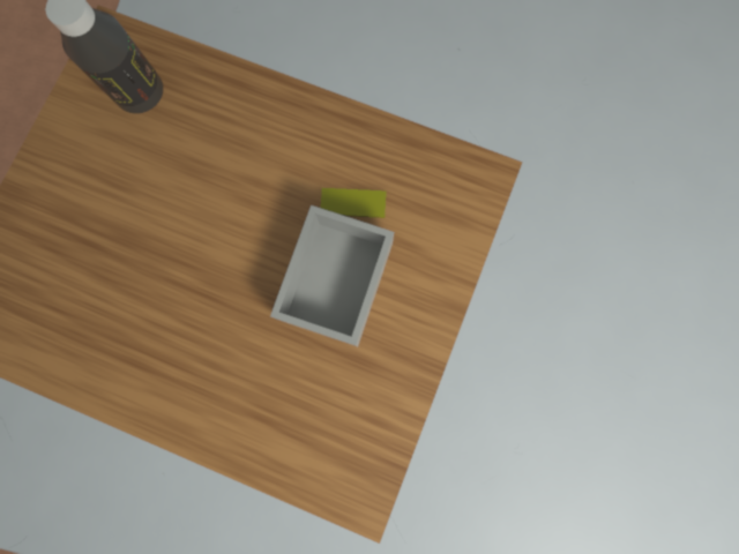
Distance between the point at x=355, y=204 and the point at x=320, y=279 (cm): 8
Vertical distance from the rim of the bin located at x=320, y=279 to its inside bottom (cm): 4
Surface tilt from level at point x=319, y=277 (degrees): 0
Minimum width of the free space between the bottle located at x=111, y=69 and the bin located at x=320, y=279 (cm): 20
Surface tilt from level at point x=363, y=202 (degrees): 0
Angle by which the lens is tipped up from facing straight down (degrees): 9
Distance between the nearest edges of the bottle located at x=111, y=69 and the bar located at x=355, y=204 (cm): 19
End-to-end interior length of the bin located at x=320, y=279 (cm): 9
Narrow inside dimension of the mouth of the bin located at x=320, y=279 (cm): 6
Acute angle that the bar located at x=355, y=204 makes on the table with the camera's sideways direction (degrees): 3
